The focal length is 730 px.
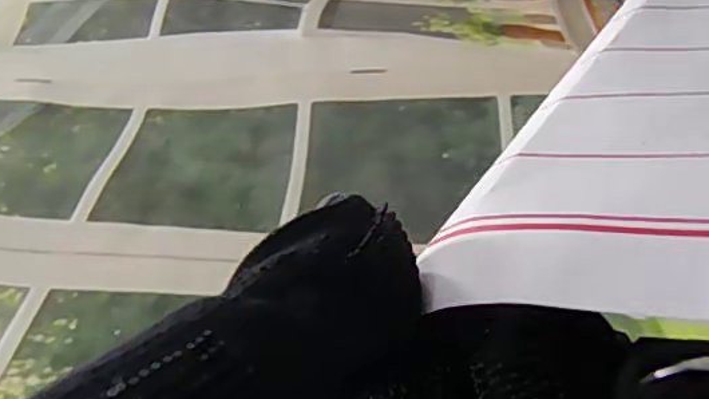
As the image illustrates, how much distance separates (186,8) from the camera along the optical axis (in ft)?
2.909

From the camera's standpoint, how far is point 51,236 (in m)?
0.602

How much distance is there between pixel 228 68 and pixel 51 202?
9.37 inches

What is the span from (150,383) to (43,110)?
719mm

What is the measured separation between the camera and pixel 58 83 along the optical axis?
2.527 ft

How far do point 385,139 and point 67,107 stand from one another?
0.974 ft

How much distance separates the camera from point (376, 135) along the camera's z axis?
70.9 centimetres

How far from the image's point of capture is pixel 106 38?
2.737 feet

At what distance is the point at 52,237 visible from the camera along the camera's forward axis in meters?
0.601

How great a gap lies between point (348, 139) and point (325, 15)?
224 mm

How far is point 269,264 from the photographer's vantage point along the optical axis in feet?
0.287

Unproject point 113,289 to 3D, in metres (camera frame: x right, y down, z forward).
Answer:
(-0.174, 0.069, 0.562)

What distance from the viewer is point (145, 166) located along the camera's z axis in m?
0.674

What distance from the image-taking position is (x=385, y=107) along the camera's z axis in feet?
2.425

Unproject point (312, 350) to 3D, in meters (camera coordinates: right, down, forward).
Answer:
(-0.004, 0.017, 0.080)

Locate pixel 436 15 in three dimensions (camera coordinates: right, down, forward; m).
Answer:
(0.099, -0.208, 0.872)
